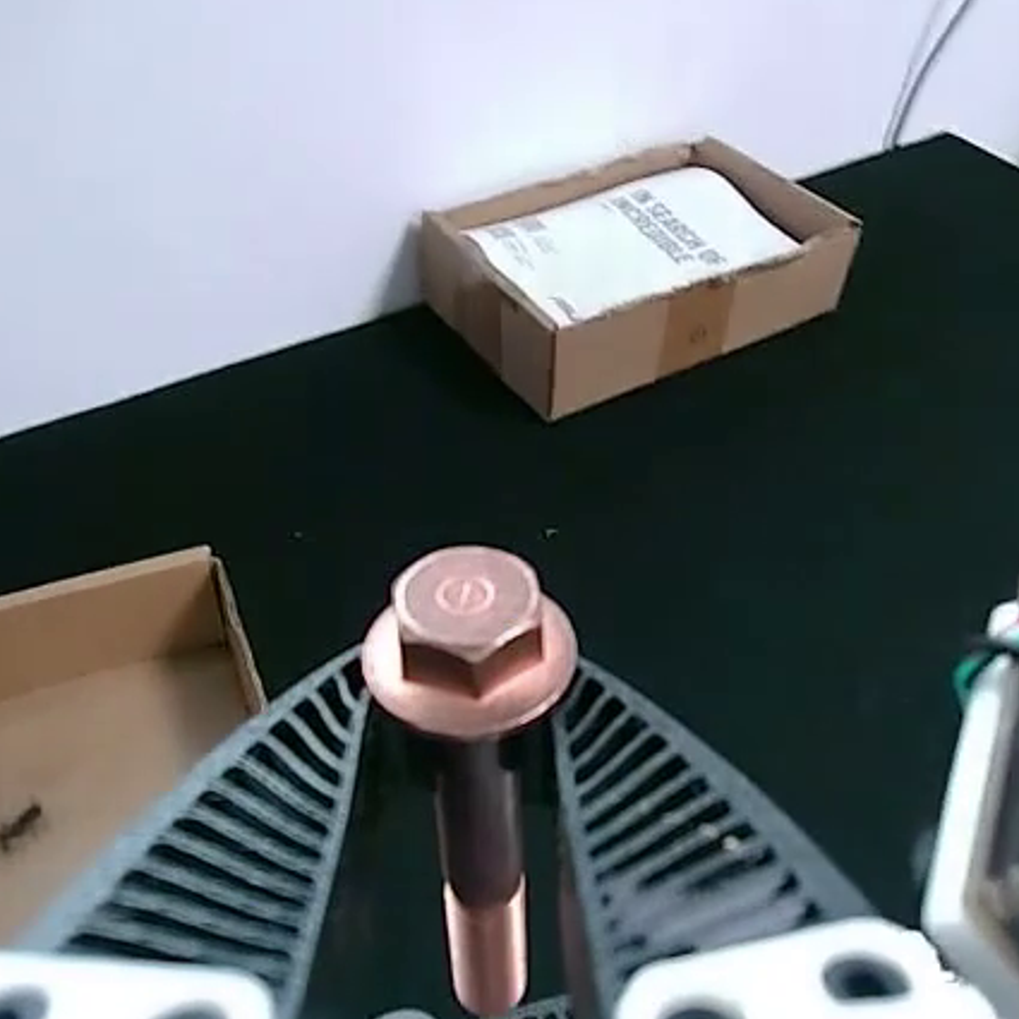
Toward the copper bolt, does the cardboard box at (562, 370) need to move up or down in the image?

Down

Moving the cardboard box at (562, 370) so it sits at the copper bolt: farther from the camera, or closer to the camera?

Closer

